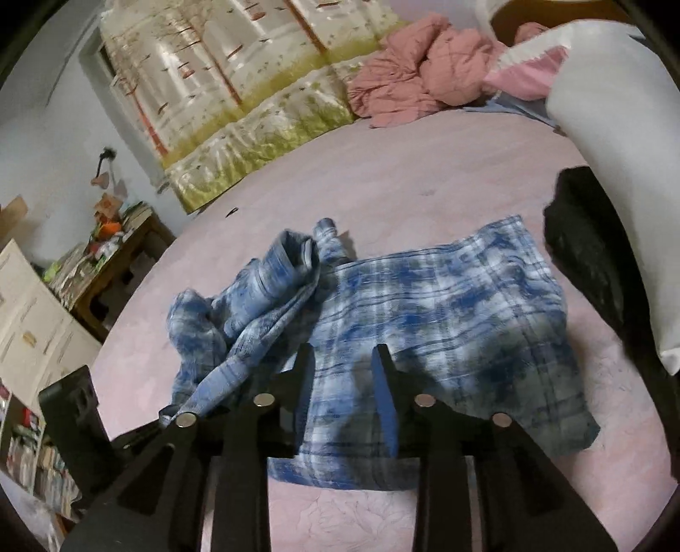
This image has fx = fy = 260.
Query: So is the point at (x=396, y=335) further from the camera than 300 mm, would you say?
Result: no
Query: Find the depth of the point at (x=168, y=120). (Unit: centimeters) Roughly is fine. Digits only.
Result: 99
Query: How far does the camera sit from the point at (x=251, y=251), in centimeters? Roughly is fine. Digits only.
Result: 51
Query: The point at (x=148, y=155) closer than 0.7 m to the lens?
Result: no
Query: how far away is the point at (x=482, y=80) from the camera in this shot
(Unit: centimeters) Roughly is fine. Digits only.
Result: 45
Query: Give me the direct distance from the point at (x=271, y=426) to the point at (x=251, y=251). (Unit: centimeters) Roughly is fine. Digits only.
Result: 48
